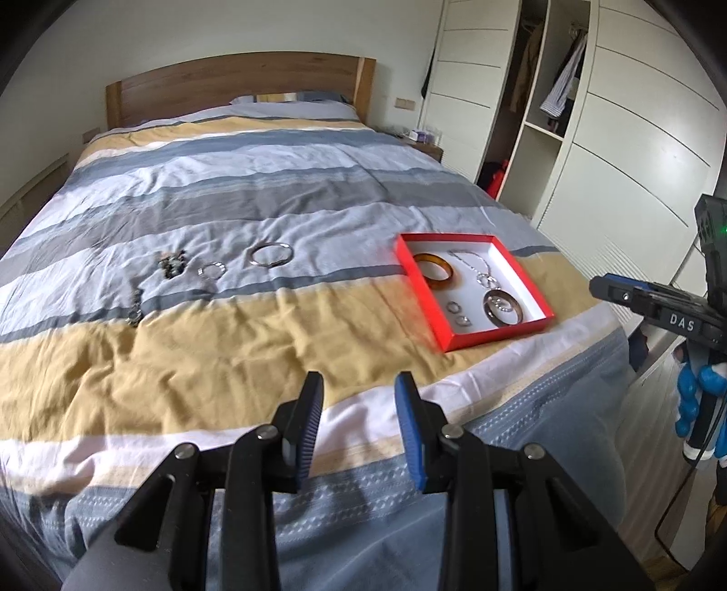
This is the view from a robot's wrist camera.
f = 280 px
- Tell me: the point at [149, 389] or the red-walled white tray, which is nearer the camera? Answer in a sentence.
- When the point at [149, 389] and the red-walled white tray are compared by distance to the camera, the closer is the point at [149, 389].
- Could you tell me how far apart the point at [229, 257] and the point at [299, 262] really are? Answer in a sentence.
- The distance from the point at [229, 257] to the point at [299, 262] is 4.4 inches.
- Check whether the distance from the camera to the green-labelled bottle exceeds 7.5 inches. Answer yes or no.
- I can't spot any green-labelled bottle.
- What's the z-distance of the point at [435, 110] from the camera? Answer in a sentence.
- As far as I can tell, the point at [435, 110] is 66.0 inches from the camera.
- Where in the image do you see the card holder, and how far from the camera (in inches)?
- I can't spot any card holder.
